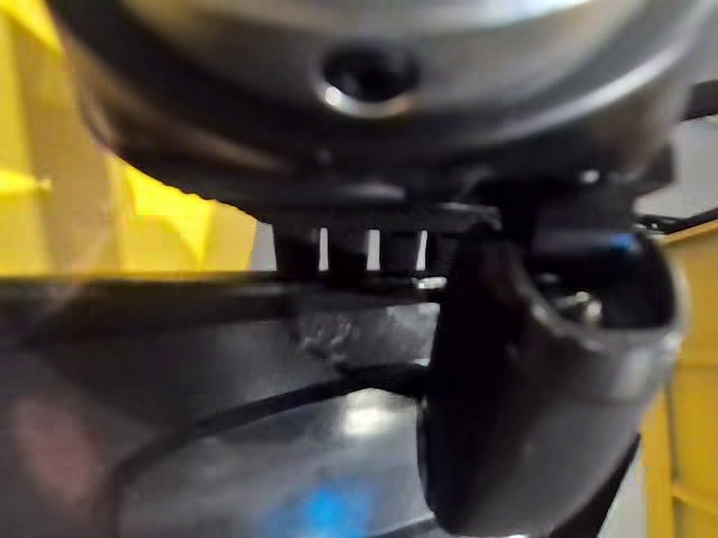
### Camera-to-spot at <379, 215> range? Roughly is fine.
Estimated at 64 millimeters.

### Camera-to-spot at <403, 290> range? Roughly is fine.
Estimated at 83 millimeters.

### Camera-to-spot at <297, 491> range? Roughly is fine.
Estimated at 81 millimeters.

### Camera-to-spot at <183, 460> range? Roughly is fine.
Estimated at 68 millimeters.

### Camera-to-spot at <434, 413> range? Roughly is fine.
Estimated at 69 millimeters.

